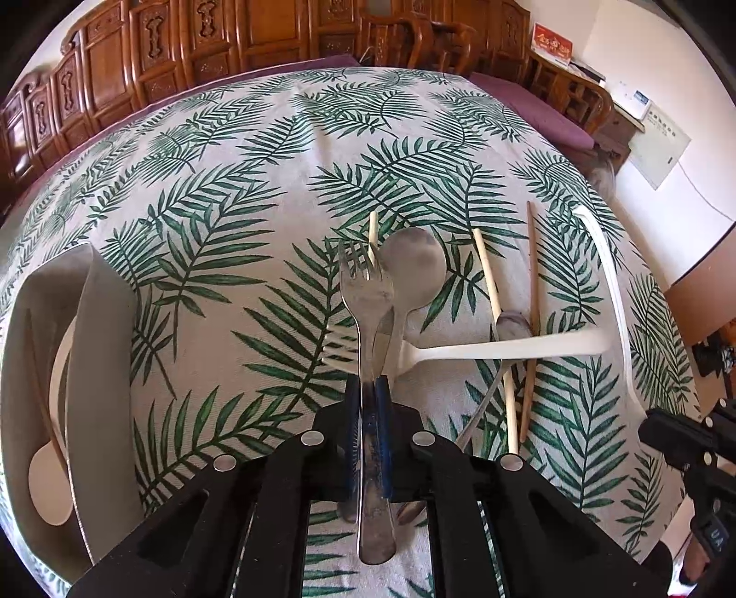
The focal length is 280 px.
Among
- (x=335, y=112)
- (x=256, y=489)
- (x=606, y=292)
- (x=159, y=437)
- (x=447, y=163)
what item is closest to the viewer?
(x=256, y=489)

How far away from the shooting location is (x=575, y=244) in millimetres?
206

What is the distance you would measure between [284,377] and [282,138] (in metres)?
0.237

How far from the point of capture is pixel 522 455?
12.6 centimetres

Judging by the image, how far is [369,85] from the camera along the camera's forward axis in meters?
0.332

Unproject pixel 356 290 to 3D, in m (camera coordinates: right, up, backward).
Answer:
(-0.006, 0.013, -0.157)

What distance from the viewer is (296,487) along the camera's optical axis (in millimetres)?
60

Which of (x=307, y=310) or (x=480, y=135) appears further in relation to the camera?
(x=480, y=135)

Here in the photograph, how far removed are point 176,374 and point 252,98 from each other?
390mm

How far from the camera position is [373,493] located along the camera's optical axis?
0.112 meters

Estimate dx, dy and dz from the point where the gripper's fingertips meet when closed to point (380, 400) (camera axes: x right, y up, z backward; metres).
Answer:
(0.005, 0.003, 0.031)

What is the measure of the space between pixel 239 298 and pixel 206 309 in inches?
0.89

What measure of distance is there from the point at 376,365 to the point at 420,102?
14.46 inches

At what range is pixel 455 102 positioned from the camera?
0.328m

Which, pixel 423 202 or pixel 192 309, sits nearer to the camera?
pixel 192 309

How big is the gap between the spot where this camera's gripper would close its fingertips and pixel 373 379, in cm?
0.7

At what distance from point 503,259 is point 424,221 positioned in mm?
64

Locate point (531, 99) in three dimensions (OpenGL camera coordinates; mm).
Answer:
(628, 822, -713)

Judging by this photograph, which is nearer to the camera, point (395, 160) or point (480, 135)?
point (395, 160)

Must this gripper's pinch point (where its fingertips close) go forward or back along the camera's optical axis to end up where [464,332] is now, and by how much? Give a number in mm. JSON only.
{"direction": "forward", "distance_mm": 27}

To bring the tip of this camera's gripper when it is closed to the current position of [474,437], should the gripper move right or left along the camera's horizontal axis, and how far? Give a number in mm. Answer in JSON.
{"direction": "right", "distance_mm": 56}

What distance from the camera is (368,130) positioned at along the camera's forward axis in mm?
252

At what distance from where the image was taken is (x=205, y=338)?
143 mm

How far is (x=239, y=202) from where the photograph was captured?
0.191m

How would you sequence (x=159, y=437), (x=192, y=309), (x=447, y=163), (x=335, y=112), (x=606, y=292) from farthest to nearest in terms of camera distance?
(x=335, y=112) > (x=447, y=163) > (x=606, y=292) > (x=192, y=309) > (x=159, y=437)

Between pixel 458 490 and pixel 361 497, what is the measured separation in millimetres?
72

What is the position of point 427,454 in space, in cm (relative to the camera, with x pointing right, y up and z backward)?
(1.7, -4.0, -7.3)
